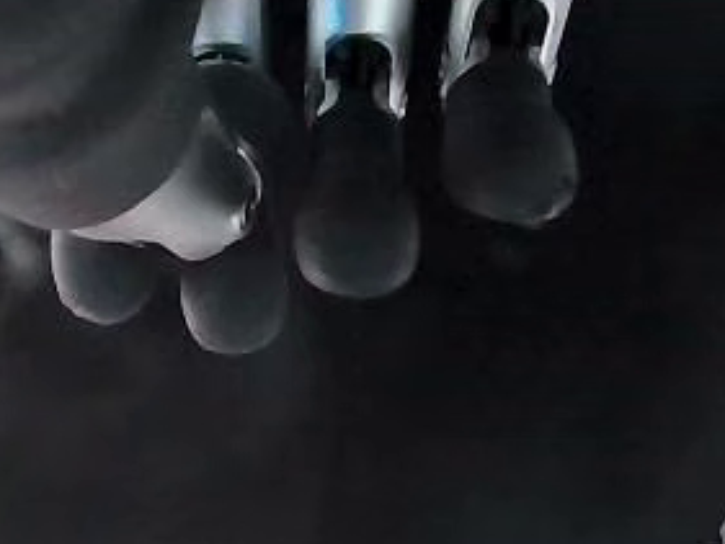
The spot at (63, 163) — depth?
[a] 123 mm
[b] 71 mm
b

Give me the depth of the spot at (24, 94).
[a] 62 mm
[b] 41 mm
a

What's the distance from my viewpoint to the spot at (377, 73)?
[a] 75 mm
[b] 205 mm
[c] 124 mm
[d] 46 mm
c

